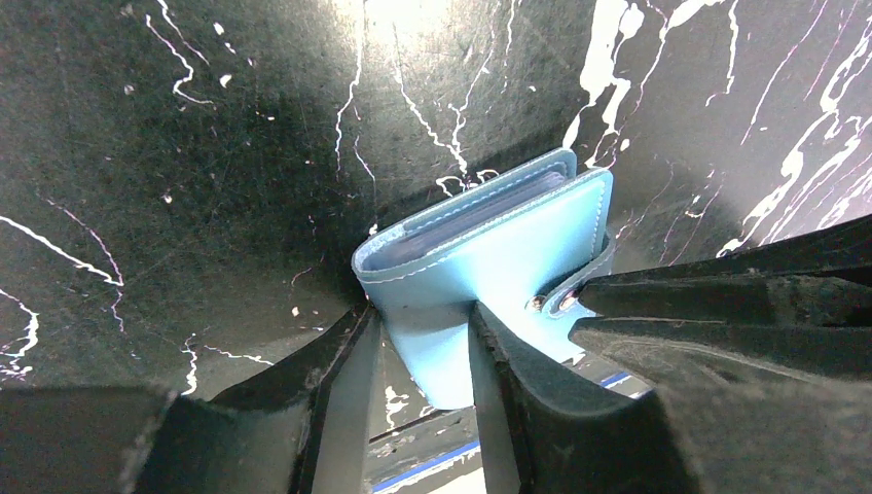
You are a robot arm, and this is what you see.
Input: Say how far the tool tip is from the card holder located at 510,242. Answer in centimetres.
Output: 4.0 centimetres.
